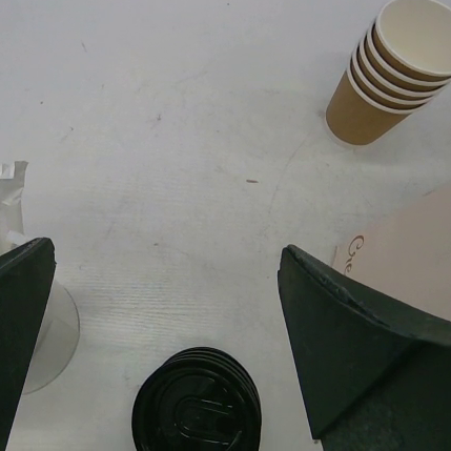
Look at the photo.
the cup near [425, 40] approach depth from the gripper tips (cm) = 25.4
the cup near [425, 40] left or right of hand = right
